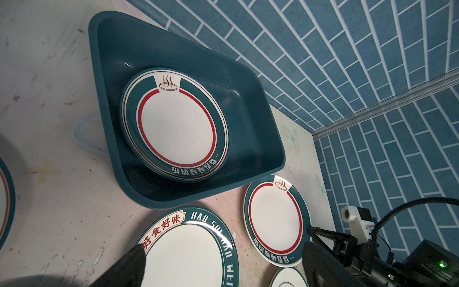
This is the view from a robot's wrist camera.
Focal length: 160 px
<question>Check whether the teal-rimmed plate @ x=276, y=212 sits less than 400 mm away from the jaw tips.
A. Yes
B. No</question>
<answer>A.</answer>
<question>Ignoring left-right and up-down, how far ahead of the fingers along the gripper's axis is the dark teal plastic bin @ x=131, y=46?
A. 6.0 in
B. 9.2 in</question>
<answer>B.</answer>
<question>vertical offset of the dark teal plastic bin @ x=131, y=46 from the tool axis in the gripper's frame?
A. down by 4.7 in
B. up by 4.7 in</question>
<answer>B.</answer>
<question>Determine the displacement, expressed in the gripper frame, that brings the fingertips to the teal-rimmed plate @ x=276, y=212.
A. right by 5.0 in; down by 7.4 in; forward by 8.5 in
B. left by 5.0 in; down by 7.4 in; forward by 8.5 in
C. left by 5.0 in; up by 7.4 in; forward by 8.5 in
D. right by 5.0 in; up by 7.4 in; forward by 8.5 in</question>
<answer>A.</answer>
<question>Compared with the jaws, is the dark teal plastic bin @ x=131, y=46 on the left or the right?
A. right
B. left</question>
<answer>B.</answer>
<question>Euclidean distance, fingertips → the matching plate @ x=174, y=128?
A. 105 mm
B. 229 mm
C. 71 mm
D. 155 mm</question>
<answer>B.</answer>
